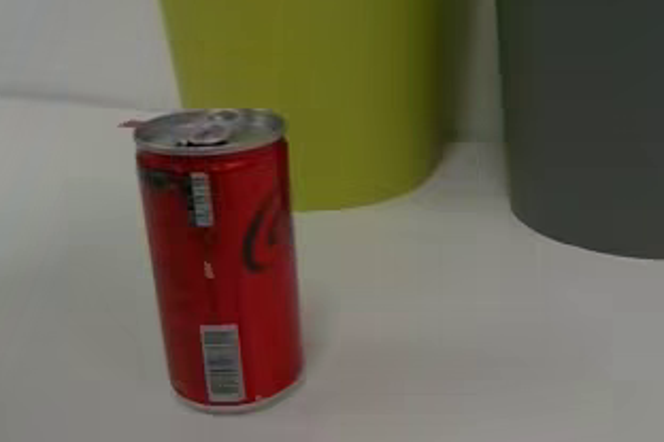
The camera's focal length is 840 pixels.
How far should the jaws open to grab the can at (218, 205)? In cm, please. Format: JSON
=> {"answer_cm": 4.9}
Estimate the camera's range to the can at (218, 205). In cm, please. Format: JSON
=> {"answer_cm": 27.6}
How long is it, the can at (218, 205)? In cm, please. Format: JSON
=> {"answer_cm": 11.0}
